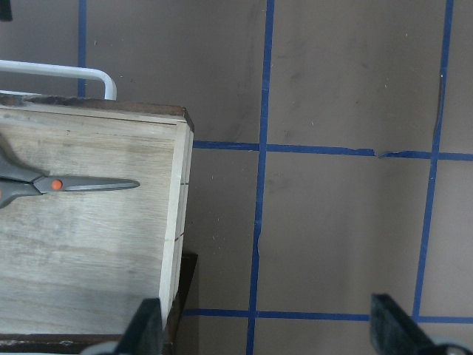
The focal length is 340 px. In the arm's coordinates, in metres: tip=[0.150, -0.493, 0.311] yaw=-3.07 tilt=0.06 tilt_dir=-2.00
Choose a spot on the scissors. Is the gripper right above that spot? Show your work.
Scissors: pixel (20, 181)
Spot straight below the gripper: (242, 208)
Gap right in the image ≈ -0.229 m
Gap up in the image ≈ 0.050 m
Image right, in the arm's axes = (cos(yaw), sin(yaw)) = (cos(-3.07), sin(-3.07)) = (-0.997, -0.072)
Image up, in the arm's axes = (-sin(yaw), cos(yaw)) = (0.072, -0.997)
Move = gap right × image right + gap up × image up = -0.229 × (-0.997, -0.072) + 0.050 × (0.072, -0.997) = (0.232, -0.033) m
Goal = tip + move = (0.150, -0.493) + (0.232, -0.033) = (0.382, -0.526) m
Length of the move = √(0.232² + (-0.033)²) = 0.234 m
Lined up (within 0.02 m)? 0.234 ≥ 0.02, so no
